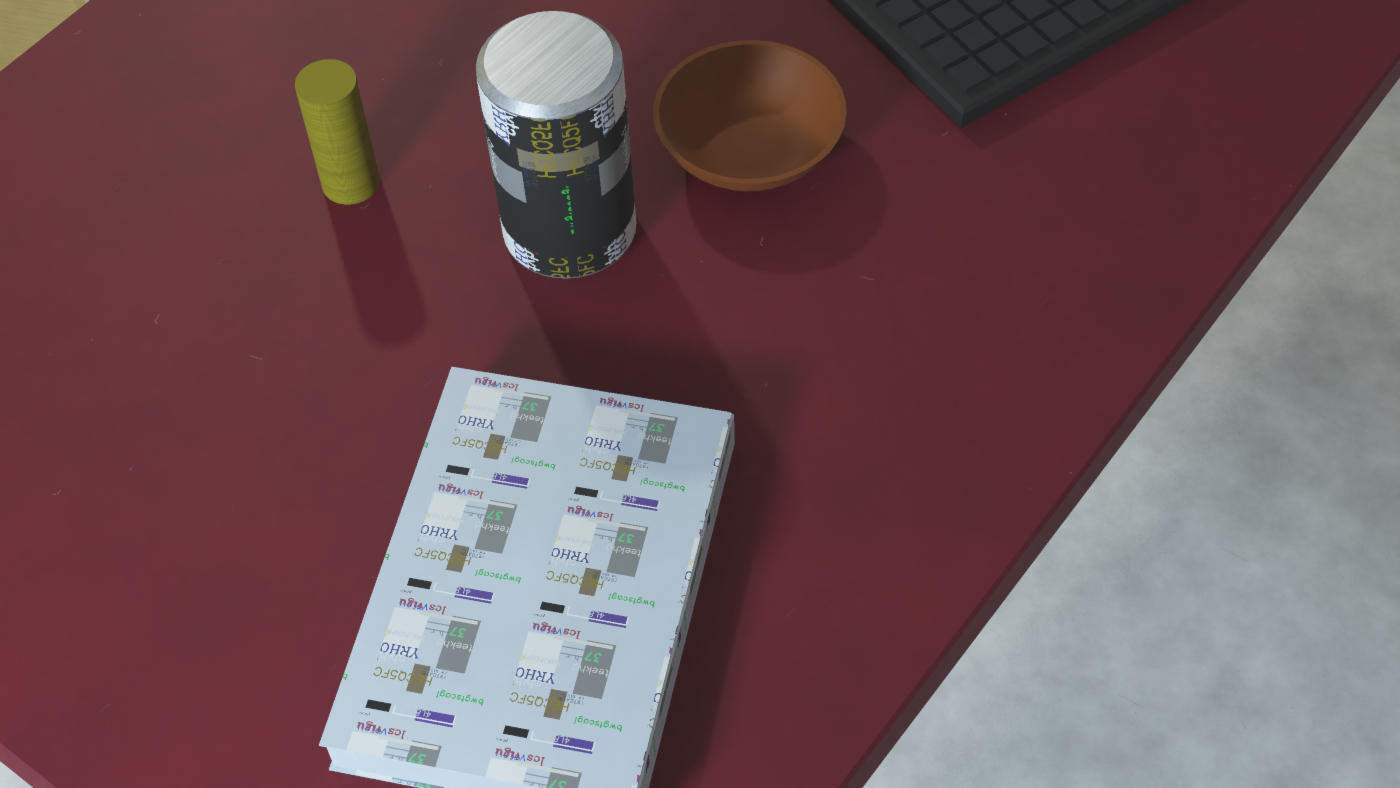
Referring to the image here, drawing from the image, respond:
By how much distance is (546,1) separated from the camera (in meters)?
1.123

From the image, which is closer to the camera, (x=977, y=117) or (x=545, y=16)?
(x=545, y=16)

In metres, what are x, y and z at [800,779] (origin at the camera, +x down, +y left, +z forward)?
(0.159, -0.042, 0.859)

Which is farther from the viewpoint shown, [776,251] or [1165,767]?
[1165,767]

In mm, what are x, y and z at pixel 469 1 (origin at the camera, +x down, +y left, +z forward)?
(-212, 125, 1124)

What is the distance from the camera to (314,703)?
886 millimetres

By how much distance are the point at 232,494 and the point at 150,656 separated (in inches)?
3.39

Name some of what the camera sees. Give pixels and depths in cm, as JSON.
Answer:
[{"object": "cylinder", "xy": [337, 131], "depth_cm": 100.1}]

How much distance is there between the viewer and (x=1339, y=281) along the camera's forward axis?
1939 millimetres

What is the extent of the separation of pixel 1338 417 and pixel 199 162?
1149 millimetres

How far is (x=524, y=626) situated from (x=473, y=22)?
38.4cm

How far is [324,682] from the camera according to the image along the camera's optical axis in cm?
89.1

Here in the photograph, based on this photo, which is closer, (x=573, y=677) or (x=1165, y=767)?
(x=573, y=677)

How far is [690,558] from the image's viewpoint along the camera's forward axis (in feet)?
2.929

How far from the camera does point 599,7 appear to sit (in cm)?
111.9

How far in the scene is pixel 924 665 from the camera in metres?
0.888

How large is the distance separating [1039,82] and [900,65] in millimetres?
72

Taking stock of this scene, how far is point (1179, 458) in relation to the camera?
1832 millimetres
